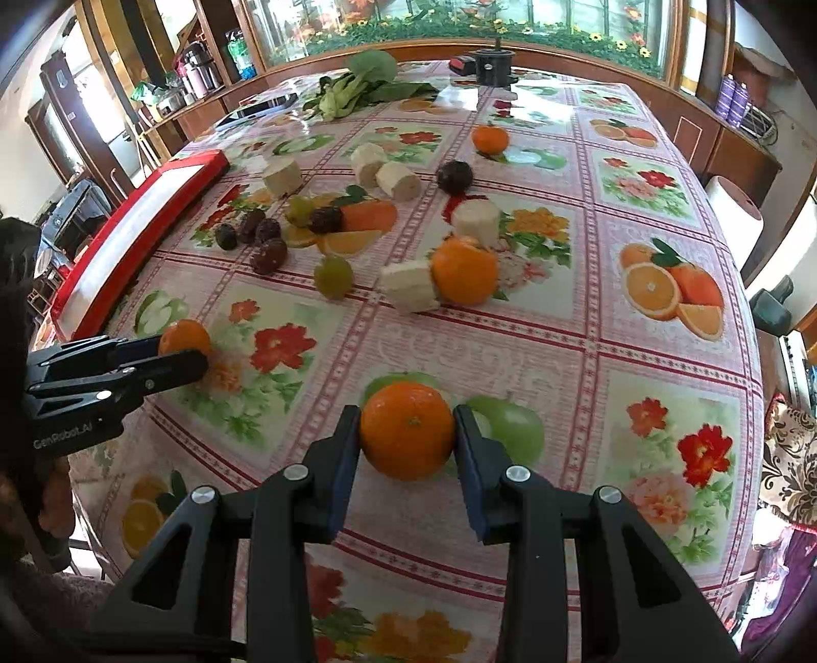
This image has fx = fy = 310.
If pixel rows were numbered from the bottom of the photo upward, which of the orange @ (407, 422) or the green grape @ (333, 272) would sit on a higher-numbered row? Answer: the green grape
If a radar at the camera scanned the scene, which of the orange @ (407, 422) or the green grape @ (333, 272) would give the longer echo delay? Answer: the green grape
